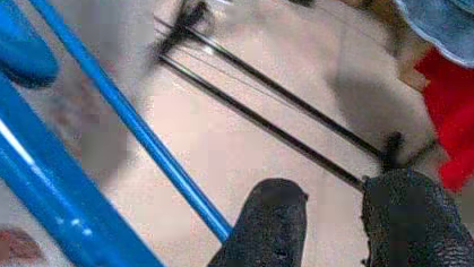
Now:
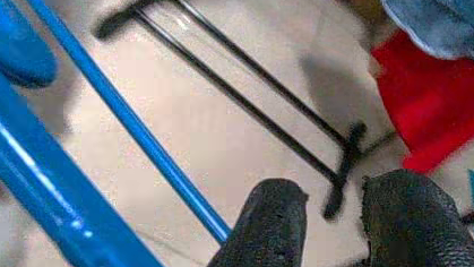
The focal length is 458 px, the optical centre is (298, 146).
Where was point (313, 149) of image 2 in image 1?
[349, 167]
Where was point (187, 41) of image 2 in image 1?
[212, 76]
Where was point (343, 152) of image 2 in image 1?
[380, 166]
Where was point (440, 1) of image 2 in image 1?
[467, 10]
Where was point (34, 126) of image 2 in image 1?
on the gripper
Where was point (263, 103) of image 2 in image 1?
[295, 128]
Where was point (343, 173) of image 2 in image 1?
hidden
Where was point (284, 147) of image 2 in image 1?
[321, 171]
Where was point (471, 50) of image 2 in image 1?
out of view
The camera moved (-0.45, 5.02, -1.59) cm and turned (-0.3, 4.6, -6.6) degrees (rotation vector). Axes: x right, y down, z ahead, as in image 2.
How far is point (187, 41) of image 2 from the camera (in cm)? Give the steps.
Match in image 1: (212, 76)
Lens distortion: small
With the camera's turn undone = (212, 76) rotated by (0.3, -4.6, 6.6) degrees = (182, 61)
Shift in y = 61 - 41 = 20 px
Pixels from centre = 61 - 146 = -85 px
Depth = (focal length × move down - pixels from centre × move ahead) / shift = (458 × 5.02 - (-85) × (-1.59)) / 20 = (2299.16 - 135.15) / 20 = 2164.01 / 20 = 108.2 cm
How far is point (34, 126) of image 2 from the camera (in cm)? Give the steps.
Match in image 1: it moves with the camera, so can't triangulate
Depth ≈ 5.0 cm
